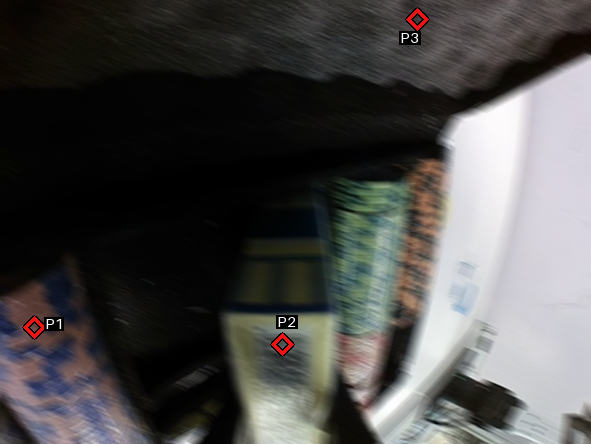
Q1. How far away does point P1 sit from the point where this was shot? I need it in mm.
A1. Roughly 55 millimeters from the viewpoint.

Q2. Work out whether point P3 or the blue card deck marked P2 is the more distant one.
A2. Point P3 is deeper.

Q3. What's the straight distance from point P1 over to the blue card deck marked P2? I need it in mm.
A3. About 57 millimeters apart.

